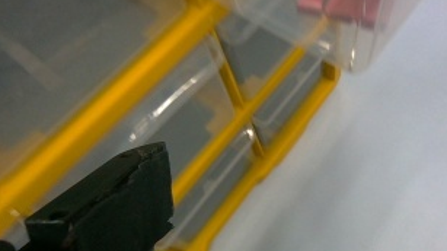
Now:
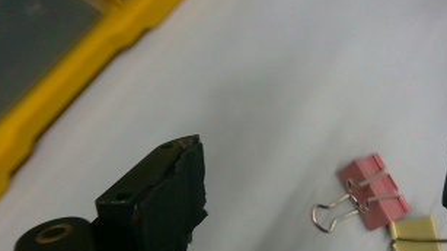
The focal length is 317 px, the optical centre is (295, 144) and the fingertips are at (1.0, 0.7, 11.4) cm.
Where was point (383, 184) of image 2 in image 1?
out of view
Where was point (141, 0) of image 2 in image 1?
[275, 151]
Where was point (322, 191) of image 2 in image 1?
out of view
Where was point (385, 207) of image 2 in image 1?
out of view
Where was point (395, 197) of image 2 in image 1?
out of view
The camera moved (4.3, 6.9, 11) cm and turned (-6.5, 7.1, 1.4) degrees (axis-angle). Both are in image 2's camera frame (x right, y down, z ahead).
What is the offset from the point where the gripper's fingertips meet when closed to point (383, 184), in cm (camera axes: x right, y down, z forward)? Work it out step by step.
Same point in image 1: out of view, so can't triangulate
Depth by eye ≈ 19.1 cm
Right of the camera = (x - centre x) × depth / focal length = (383 - 295) × 19.1 / 317 = 5.3 cm
Down from the camera = (y - centre y) × depth / focal length = (184 - 144) × 19.1 / 317 = 2.4 cm
Offset = (right, down, depth) - fingertips = (5.3, 2.4, 19.1) - (1.0, 0.7, 11.4) = (4.3, 1.7, 7.7) cm
If I closed now, would that point be between the fingertips? no
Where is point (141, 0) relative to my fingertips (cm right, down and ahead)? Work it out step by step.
Same point in image 1: (275, 151)
Lens distortion: small
Corrected for the turn = (275, 151) rotated by (6.5, -7.1, -1.4) degrees = (235, 116)
Shift in y = 116 - 0 = 116 px
Pixels from centre = 116 - 144 = -28 px
Depth = (focal length × move down - pixels from centre × move ahead) / shift = (317 × 6.9 - (-28) × 11) / 116 = (2187.3 - (-308)) / 116 = 2495.3 / 116 = 21.5 cm
Right of the camera = (x - centre x) × depth / focal length = (141 - 295) × 21.5 / 317 = -10.4 cm
Down from the camera = (y - centre y) × depth / focal length = (0 - 144) × 21.5 / 317 = -9.8 cm
Offset = (right, down, depth) - fingertips = (-10.4, -9.8, 21.5) - (1.0, 0.7, 11.4) = (-11.4, -10.5, 10.1) cm
If I closed now, would that point be between the fingertips? no
